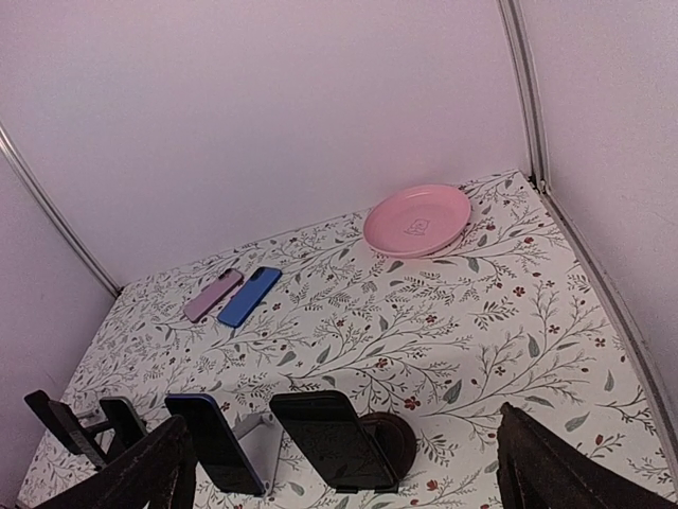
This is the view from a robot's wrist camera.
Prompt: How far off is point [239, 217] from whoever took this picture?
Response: Roughly 800 mm.

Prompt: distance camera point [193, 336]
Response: Its depth is about 648 mm.

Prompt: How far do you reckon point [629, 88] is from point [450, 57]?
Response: Best guess: 358 mm.

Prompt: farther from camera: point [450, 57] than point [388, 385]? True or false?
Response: true

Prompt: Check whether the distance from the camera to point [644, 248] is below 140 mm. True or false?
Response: false

